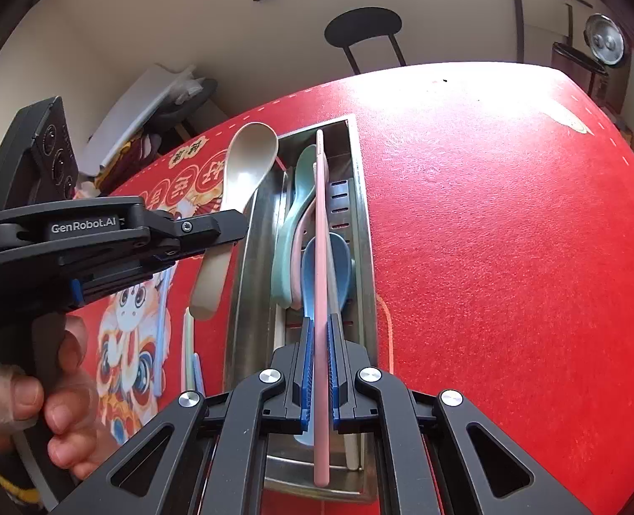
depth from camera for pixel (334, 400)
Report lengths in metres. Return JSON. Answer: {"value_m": 0.071}
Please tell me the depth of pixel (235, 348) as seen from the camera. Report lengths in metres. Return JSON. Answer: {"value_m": 0.153}
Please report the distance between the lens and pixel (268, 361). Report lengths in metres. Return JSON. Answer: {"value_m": 0.178}
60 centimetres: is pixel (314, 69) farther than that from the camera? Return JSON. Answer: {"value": true}
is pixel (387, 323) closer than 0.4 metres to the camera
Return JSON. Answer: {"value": true}
